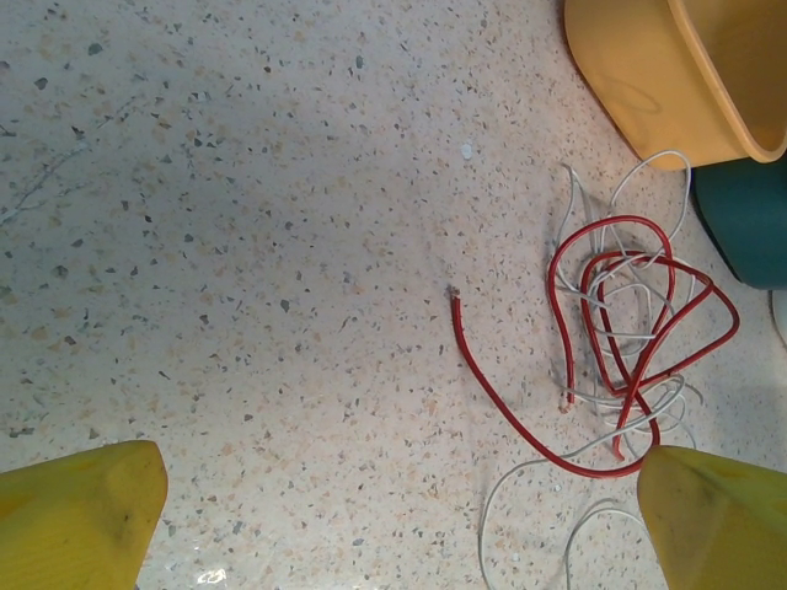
Prompt: Which horizontal and vertical shift centers the end effector on the yellow bin at x=686, y=74? [centimeters]
Response: right 14.3 cm / up 6.3 cm

Prompt: Relative to the gripper, how far over to the left or right is the teal bin at x=742, y=193? [centimeters]
Response: right 22.7 cm

Prompt: Depth estimate for the teal bin at x=742, y=193, please. [centimeters]
Response: 31.6 cm

Prompt: Give the along-axis distance from the fingertip plane to the yellow bin at x=686, y=74. [centimeters]
Response: 19.9 cm

